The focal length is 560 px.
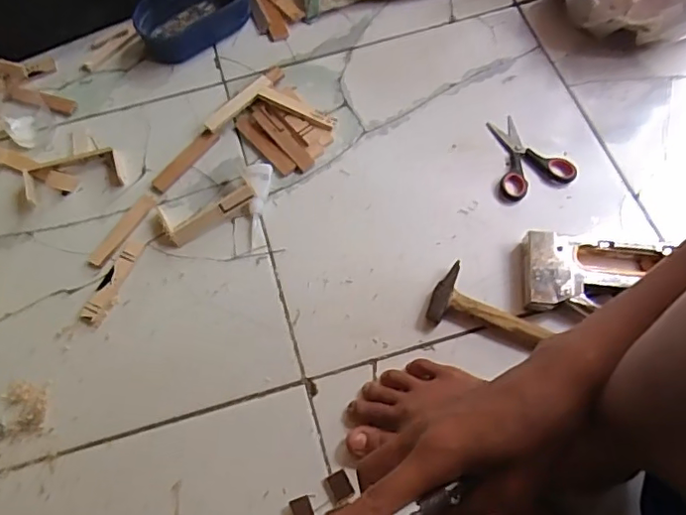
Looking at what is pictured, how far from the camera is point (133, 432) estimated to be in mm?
525

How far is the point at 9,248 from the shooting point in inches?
24.30

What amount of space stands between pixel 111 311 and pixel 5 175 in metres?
0.238

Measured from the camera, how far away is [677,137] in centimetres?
68.4

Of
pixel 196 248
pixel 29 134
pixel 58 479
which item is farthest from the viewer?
pixel 29 134

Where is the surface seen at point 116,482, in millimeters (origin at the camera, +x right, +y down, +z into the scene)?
(-209, 207, 504)

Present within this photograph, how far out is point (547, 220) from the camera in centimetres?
61.9

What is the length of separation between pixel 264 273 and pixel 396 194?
0.175 meters

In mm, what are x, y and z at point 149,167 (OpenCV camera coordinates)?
(-232, -108, 658)

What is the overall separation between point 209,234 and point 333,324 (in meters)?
0.175

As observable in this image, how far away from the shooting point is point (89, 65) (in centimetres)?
72.0

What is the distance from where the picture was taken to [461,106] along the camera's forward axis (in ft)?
2.249

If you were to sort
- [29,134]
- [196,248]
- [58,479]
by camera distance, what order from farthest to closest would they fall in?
[29,134] → [196,248] → [58,479]

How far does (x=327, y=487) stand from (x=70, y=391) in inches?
10.57

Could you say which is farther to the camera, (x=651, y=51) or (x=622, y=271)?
(x=651, y=51)

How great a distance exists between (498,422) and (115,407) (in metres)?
0.384

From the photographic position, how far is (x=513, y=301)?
57.1 centimetres

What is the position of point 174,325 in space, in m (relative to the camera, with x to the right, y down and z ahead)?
(-0.173, 0.071, 0.568)

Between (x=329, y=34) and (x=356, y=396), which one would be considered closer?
(x=356, y=396)

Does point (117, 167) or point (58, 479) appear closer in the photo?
point (58, 479)

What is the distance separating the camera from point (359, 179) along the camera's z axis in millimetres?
644

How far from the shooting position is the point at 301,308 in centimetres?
57.5

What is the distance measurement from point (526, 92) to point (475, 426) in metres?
0.505
